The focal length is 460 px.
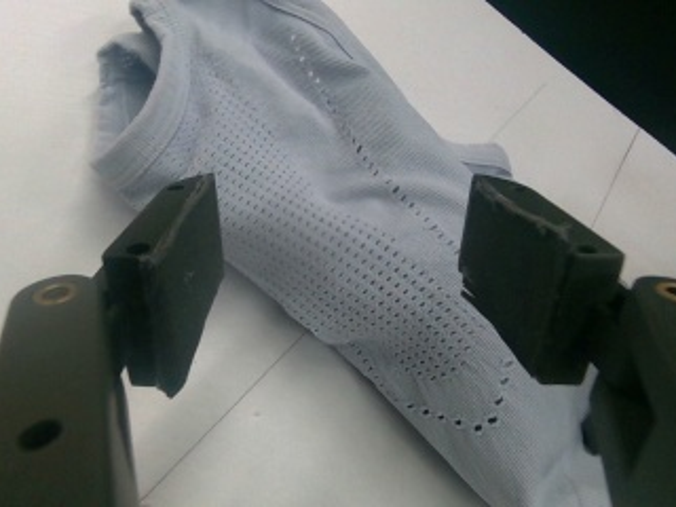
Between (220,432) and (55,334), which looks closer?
(55,334)

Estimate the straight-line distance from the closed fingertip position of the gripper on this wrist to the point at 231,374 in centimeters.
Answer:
8.9

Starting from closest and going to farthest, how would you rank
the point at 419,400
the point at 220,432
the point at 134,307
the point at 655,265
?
the point at 134,307, the point at 220,432, the point at 419,400, the point at 655,265

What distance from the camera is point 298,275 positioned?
17.6cm

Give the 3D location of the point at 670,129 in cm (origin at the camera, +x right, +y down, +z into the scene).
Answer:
(59.7, -22.2, 85.6)

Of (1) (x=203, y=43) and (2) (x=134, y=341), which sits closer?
(2) (x=134, y=341)

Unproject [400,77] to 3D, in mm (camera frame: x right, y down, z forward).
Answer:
(43, -125, 327)

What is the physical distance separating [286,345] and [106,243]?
0.082m

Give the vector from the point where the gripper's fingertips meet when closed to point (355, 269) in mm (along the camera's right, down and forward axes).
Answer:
(8, 11, 65)

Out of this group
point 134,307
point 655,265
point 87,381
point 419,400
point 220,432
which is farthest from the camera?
point 655,265

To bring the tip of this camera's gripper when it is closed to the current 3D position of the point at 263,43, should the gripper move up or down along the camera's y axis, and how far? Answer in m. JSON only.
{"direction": "up", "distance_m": 0.091}

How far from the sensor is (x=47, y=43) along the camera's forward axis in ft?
0.691

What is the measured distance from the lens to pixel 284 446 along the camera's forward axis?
16.6 cm

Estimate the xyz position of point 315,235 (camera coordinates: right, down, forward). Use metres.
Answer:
(-0.009, -0.007, 0.172)

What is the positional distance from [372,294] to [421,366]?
33 mm

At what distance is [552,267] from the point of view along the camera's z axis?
84 mm

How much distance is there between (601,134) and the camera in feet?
1.349

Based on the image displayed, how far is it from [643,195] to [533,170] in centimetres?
11.7

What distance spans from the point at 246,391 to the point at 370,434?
5.3cm

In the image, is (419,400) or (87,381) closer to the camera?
(87,381)

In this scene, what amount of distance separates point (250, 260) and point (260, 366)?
0.041 meters

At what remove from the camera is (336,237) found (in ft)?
0.565

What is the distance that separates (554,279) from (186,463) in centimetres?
12.8

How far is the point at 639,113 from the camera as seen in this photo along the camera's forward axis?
869 mm

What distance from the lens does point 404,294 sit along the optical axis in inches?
6.75

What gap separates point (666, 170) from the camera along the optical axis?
1.391 ft

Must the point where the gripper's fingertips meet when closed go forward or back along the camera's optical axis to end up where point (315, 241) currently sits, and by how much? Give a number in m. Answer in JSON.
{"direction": "forward", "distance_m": 0.064}
